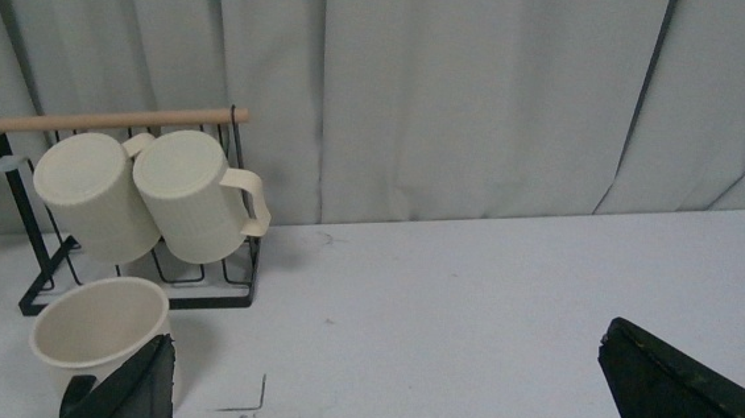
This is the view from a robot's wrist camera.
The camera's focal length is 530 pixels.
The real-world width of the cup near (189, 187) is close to 3.3 in.
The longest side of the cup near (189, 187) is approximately 4.6 in.
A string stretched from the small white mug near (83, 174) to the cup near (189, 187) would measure 3.4 in.
